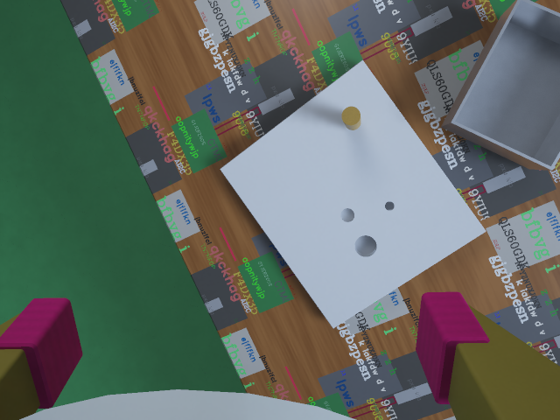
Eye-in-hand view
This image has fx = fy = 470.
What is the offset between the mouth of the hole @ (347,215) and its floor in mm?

6

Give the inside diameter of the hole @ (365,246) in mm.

20

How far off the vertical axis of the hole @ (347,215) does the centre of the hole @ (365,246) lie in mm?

33

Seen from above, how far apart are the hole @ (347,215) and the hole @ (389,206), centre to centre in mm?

38

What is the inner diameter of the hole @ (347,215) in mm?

13

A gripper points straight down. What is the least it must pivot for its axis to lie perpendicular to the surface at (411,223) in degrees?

0

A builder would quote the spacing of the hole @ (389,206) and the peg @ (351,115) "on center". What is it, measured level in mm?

82

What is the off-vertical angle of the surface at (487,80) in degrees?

90

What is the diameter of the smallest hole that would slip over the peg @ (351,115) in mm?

14

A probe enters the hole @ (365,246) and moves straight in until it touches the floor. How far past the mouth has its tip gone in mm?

13

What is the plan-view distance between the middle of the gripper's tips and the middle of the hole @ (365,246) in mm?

50

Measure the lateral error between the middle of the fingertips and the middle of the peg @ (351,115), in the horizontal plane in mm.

73

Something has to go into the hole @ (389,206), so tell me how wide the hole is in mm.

8

